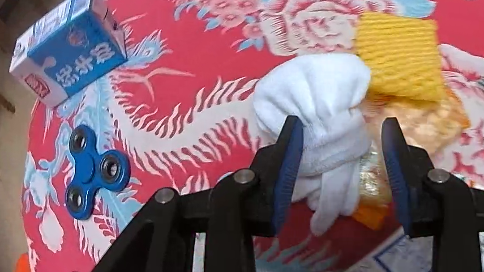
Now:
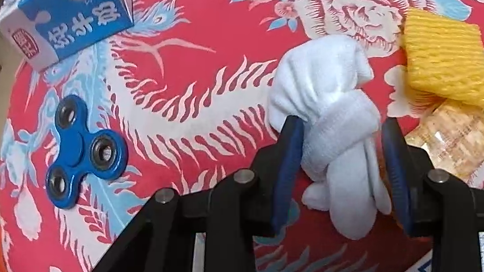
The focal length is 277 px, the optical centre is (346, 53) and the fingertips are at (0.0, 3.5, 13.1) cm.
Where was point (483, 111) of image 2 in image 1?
[437, 103]
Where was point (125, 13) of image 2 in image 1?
[118, 50]
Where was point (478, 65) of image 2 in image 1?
[424, 60]
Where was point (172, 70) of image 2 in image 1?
[160, 94]
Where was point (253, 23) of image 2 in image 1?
[225, 46]
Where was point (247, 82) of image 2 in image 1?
[222, 98]
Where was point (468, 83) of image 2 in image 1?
[409, 79]
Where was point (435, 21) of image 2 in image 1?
[388, 22]
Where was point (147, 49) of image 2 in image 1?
[140, 79]
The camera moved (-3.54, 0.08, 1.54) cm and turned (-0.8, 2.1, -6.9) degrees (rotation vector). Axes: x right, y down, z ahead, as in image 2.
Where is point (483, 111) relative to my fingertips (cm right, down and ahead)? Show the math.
Match in image 1: (437, 103)
Lens distortion: too large to triangulate
Depth ≈ 14.7 cm
Right of the camera ≈ 8.2 cm
Down from the camera ≈ 3.4 cm
Offset = (right, down, depth) - fingertips = (8.2, 3.4, 14.7) - (0.0, 3.5, 13.1) = (8.2, -0.1, 1.6) cm
Between the fingers? no
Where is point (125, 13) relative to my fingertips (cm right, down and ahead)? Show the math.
Match in image 1: (118, 50)
Lens distortion: too large to triangulate
Depth ≈ 14.3 cm
Right of the camera ≈ -15.1 cm
Down from the camera ≈ -2.8 cm
Offset = (right, down, depth) - fingertips = (-15.1, -2.8, 14.3) - (0.0, 3.5, 13.1) = (-15.1, -6.3, 1.2) cm
Between the fingers? no
